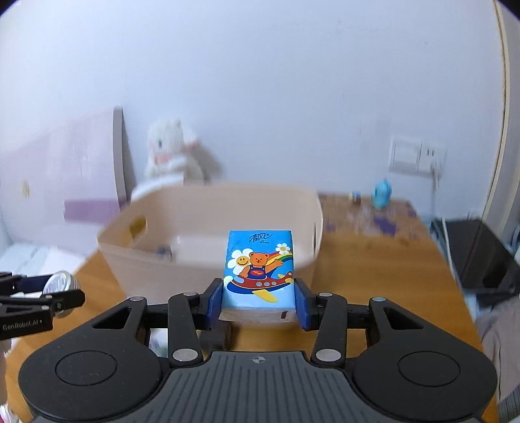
Given the blue tissue pack at <259, 284> and the small blue figurine at <382, 193>, the farther one from the lens is the small blue figurine.
The true width of the blue tissue pack at <259, 284> is 3.7 centimeters.
The direct distance between the blue tissue pack at <259, 284> and the small blue figurine at <382, 193> works out to 52.1 centimeters.
